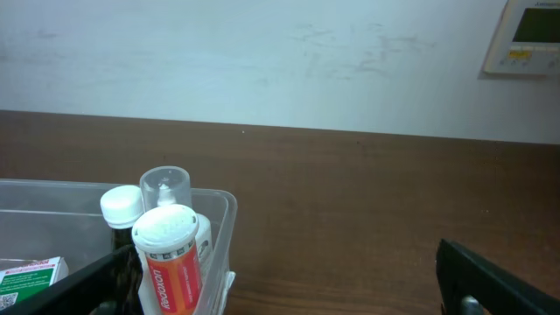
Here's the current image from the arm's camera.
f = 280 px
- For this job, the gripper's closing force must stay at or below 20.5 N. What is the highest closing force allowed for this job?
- The highest closing force allowed is 20.5 N.
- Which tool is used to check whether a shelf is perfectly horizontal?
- A spirit level
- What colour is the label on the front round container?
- Red-orange with white lettering
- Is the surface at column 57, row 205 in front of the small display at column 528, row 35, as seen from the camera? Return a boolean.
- True
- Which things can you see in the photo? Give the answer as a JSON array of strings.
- ["plastic bin", "round containers with lids", "clear cup-like piece", "small box", "wall-mounted panel with a screen", "wall", "gripper fingers"]
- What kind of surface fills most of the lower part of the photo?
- It is a dark brown surface with a wood-like look.
